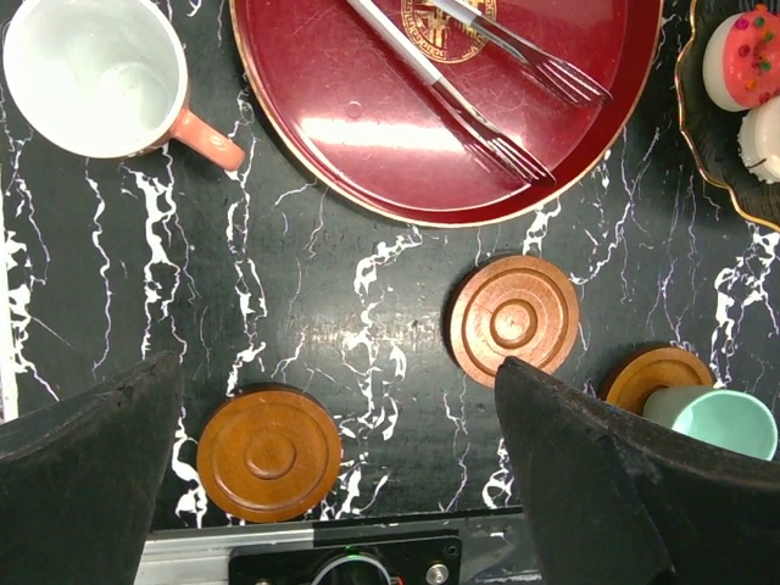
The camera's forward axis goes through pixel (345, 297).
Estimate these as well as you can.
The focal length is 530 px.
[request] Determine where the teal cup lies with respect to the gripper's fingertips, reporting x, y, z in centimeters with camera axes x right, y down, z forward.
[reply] (30.2, 7.7, 26.5)
